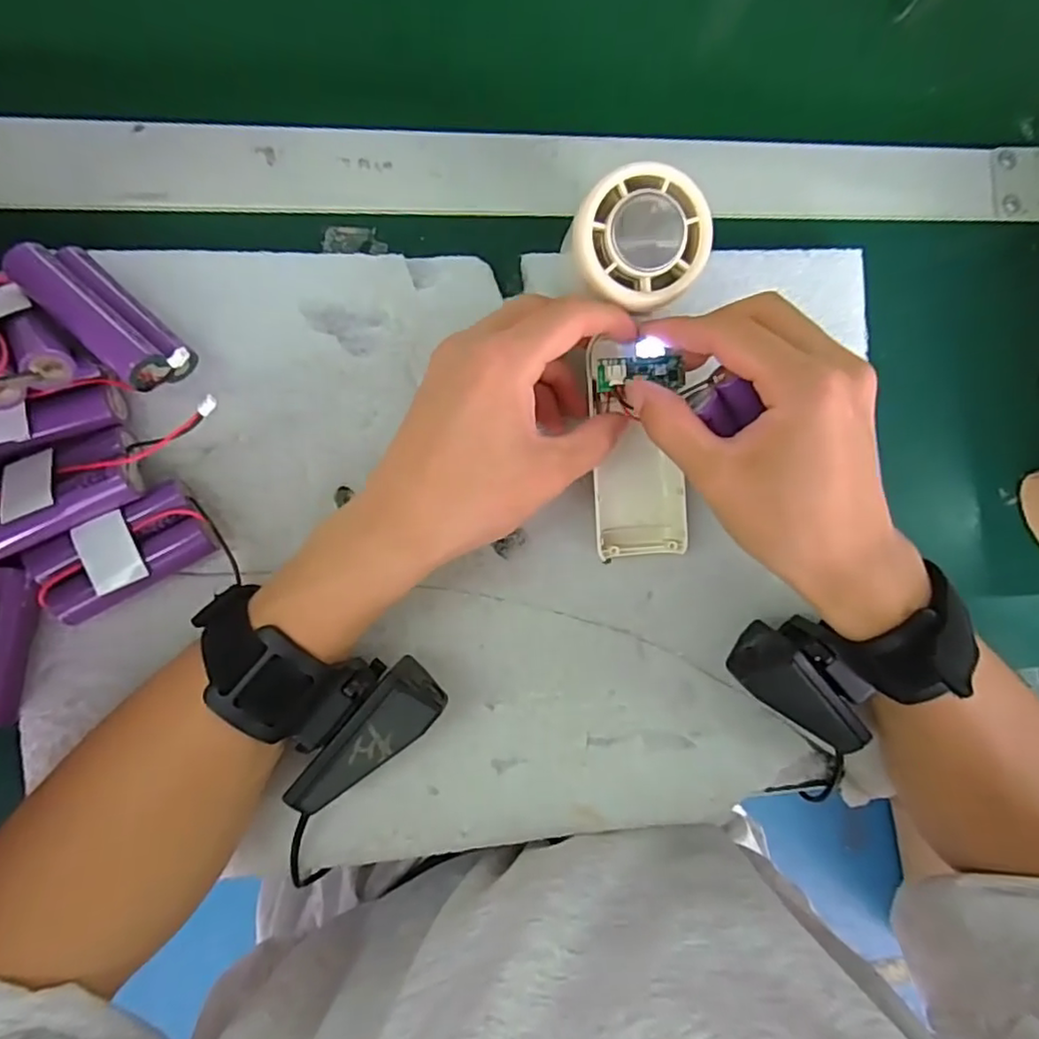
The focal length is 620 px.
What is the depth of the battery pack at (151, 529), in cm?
26.4
